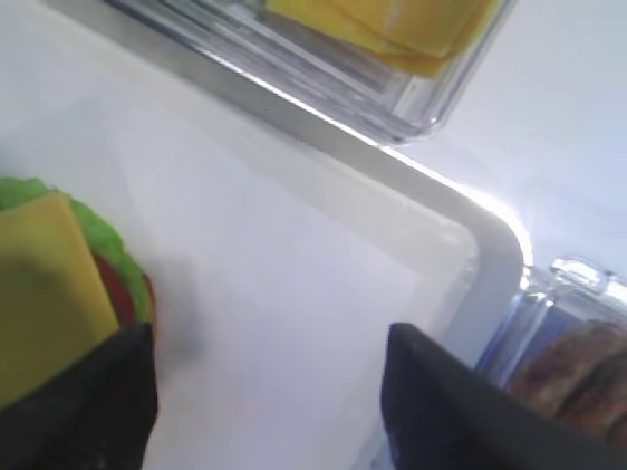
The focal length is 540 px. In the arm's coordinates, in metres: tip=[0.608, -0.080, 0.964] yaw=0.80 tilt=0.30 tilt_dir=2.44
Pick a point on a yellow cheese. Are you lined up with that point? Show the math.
Yellow cheese: at (10, 300)
Going straight down, the gripper lands at: (275, 283)
Offset right in the picture ≈ -0.098 m
Offset up in the picture ≈ 0.000 m
Picture right, in the arm's axes = (cos(yaw), sin(yaw)) = (cos(0.80), sin(0.80)) = (0.697, 0.717)
Picture up, in the arm's axes = (-sin(yaw), cos(yaw)) = (-0.717, 0.697)
Move = offset right · picture right + offset up · picture up = -0.098 · (0.697, 0.717) + 0.000 · (-0.717, 0.697) = (-0.068, -0.070) m
Target = tip + move = (0.608, -0.080) + (-0.068, -0.070) = (0.540, -0.150) m
Length of the move = √((-0.068)² + (-0.070)²) = 0.098 m
Lined up (within 0.02 m)? 0.098 ≥ 0.02, so no
